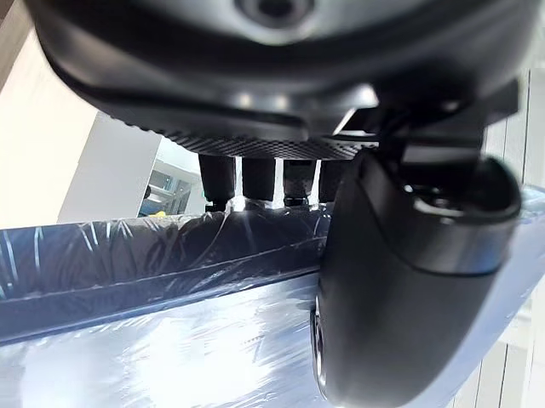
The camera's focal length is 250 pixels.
I need to know which is nearer the camera, pixel (197, 367) or pixel (431, 98).
(A) pixel (431, 98)
(B) pixel (197, 367)
Answer: (A) pixel (431, 98)
distance camera pixel (268, 20)
(A) 16 cm
(B) 4 cm
(C) 8 cm
Answer: (B) 4 cm
Is pixel (208, 273) at a shallower depth than pixel (504, 287)?
(A) No
(B) Yes
Answer: (B) Yes
Depth estimate for pixel (140, 229), please.
(A) 4 cm
(B) 8 cm
Answer: (B) 8 cm
In this picture, how far from the camera is pixel (214, 391)?
(A) 5 cm
(B) 18 cm
(C) 10 cm
Answer: (C) 10 cm
Roughly how far is pixel (504, 287) from pixel (431, 98) in the actual scene?
(A) 4 cm
(B) 7 cm
(C) 3 cm
(D) 11 cm
Answer: (D) 11 cm
dist pixel (197, 367) to pixel (268, 20)?
(A) 10 cm
(B) 14 cm
Answer: (A) 10 cm
